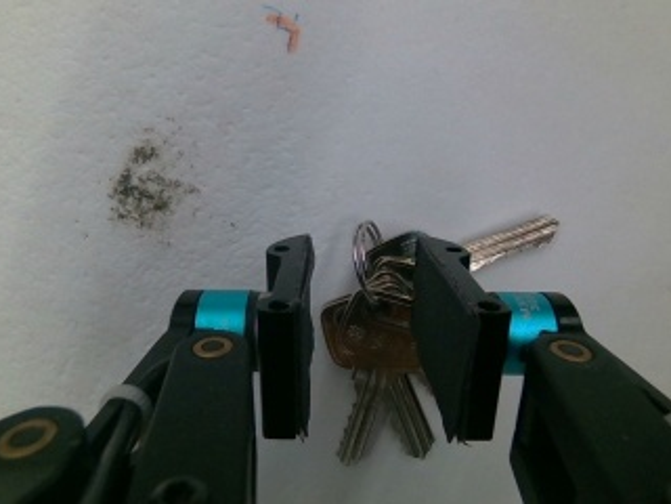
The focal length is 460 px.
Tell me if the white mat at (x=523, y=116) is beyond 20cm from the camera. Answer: Nope
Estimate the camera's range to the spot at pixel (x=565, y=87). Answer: Approx. 12.5cm
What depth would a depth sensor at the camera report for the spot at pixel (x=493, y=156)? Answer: Approx. 12.5cm
